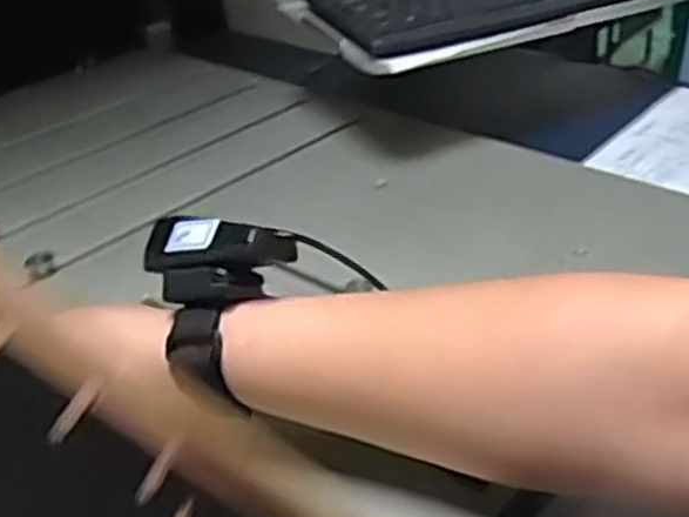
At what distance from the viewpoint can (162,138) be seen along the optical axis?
2.713 feet

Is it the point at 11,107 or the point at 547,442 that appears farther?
the point at 11,107

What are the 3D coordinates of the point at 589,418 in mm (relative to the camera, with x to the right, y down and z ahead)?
(94, 61, 323)

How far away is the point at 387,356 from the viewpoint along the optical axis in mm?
372

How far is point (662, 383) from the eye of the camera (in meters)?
0.306

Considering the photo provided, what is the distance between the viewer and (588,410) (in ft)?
1.058

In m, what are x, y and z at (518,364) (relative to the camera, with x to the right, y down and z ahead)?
(0.068, 0.042, 0.336)

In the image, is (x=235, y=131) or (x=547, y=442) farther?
(x=235, y=131)

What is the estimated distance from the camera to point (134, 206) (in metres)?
0.725

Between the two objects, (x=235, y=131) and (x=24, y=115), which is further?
(x=24, y=115)

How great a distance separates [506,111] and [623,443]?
598 mm

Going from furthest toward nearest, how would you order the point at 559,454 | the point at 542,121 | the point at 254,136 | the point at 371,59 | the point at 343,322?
the point at 542,121 → the point at 254,136 → the point at 371,59 → the point at 343,322 → the point at 559,454

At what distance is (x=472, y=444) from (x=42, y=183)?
53.2 cm

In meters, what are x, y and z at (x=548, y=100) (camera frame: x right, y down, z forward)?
(0.210, -0.163, 0.871)

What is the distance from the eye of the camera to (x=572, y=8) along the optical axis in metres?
0.703

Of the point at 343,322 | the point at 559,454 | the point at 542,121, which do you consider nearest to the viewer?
the point at 559,454

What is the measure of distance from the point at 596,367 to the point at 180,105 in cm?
64.3

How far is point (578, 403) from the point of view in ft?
1.064

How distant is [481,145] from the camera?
28.40 inches

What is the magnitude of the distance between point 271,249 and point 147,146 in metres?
0.445

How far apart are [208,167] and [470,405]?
17.94 inches

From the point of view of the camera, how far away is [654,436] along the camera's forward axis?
12.27 inches

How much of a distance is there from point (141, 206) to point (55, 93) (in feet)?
0.957
